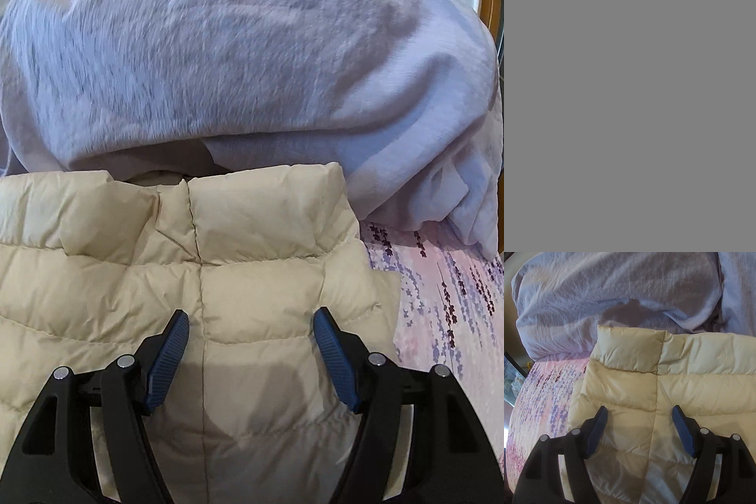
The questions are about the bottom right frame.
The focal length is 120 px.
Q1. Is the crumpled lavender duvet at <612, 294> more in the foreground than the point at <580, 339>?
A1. Yes

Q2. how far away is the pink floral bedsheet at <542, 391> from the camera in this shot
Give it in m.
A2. 0.232

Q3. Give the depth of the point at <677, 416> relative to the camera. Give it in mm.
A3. 97

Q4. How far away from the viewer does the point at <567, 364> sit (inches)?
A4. 10.4

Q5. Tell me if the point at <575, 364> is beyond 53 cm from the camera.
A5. No

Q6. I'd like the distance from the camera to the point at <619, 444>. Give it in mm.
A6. 100

